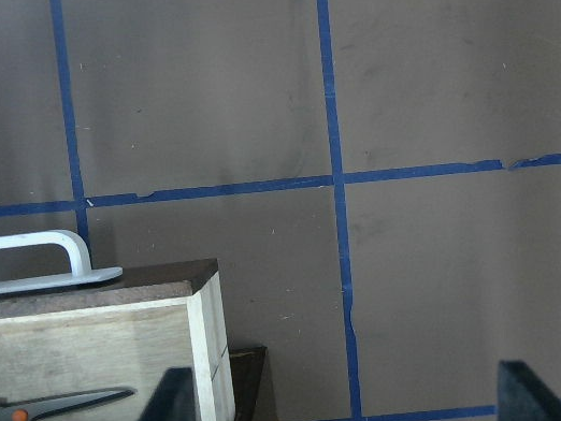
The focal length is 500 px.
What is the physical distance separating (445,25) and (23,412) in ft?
1.521

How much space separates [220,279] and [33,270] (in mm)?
179

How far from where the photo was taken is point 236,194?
473 mm

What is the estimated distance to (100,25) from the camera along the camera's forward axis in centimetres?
45.8

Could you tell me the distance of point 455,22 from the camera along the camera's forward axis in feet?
1.450

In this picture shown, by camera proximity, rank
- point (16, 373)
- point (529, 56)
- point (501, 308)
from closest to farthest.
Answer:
point (16, 373), point (529, 56), point (501, 308)

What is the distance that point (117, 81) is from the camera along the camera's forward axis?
46.4 centimetres

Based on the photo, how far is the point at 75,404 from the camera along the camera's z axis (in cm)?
36.7

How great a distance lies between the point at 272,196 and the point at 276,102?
0.087 metres

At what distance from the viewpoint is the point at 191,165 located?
0.471 metres

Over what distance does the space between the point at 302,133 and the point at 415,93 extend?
0.362 ft

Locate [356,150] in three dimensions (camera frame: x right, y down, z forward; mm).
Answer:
(71, -56, 461)

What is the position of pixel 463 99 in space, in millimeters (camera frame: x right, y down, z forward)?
(169, -103, 450)

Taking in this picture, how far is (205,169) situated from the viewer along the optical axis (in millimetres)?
471

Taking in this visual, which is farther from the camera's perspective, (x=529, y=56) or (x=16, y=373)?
(x=529, y=56)

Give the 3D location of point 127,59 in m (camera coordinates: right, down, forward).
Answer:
(-0.140, -0.139, 0.461)

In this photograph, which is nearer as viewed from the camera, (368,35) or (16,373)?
(16,373)

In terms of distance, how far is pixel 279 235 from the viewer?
0.475 meters

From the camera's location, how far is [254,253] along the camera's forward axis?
47.9cm

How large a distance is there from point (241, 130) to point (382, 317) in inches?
8.79

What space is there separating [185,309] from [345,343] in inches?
7.49

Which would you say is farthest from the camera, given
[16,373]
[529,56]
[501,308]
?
[501,308]

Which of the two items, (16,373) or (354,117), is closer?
(16,373)
